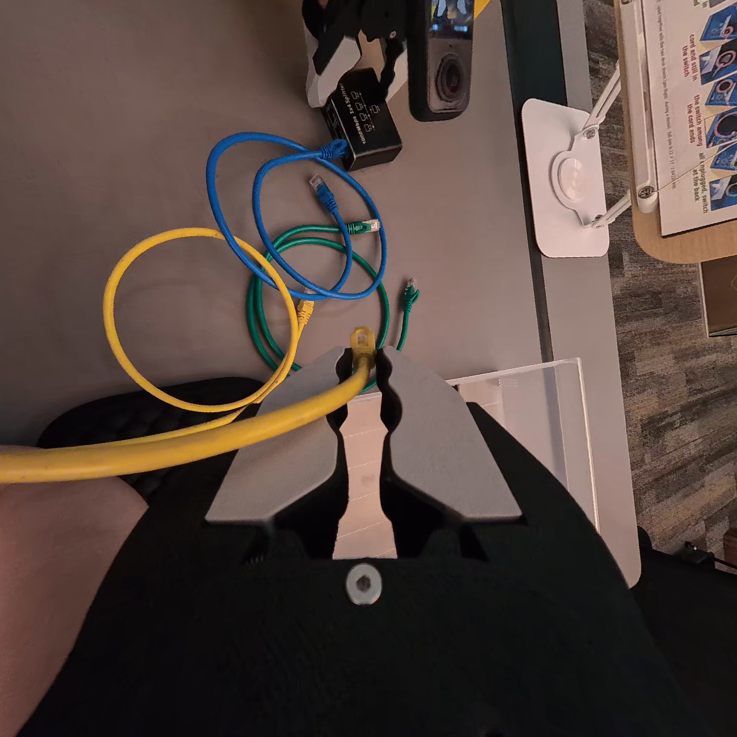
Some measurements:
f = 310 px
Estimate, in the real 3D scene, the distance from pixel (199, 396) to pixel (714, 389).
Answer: About 3.050 m
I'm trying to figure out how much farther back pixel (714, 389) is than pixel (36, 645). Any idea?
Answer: About 1.838 m
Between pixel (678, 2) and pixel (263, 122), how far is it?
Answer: About 0.406 m
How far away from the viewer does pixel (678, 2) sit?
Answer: About 0.288 m
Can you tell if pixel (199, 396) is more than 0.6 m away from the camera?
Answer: No
